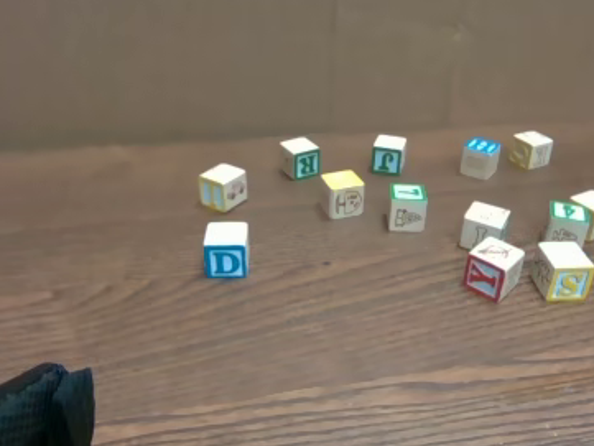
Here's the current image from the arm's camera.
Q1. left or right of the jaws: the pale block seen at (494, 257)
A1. I'm going with right.

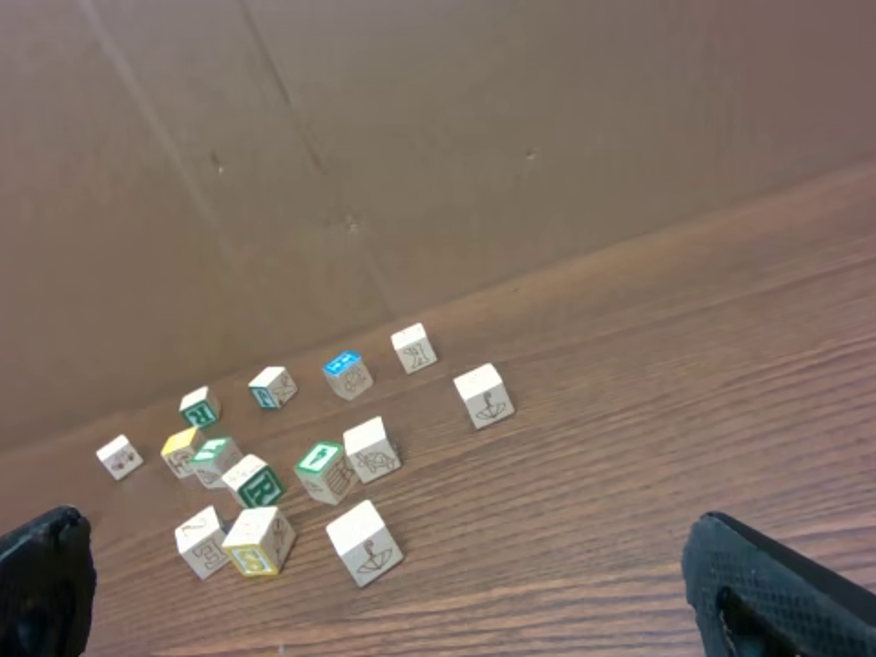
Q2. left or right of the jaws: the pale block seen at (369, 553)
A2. I'm going with left.

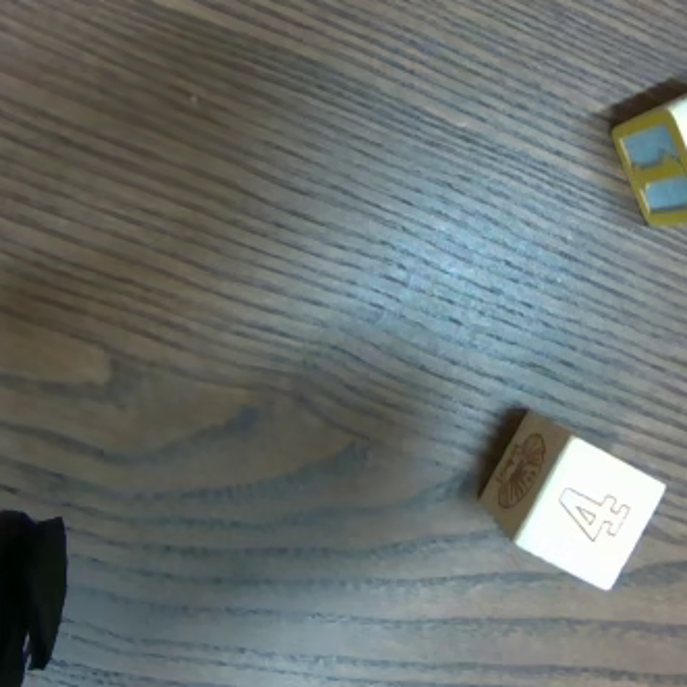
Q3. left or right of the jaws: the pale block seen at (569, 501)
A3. I'm going with right.

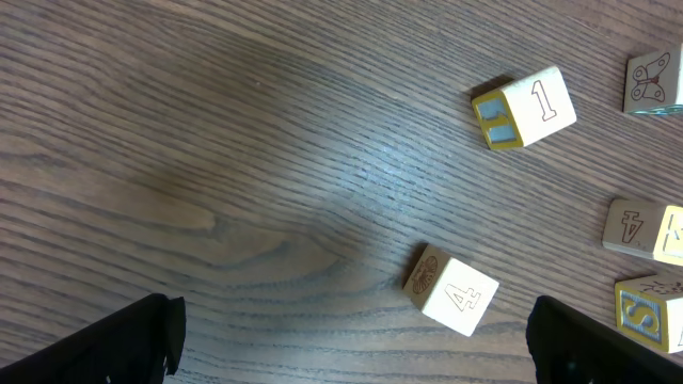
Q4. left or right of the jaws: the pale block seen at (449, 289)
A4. I'm going with right.

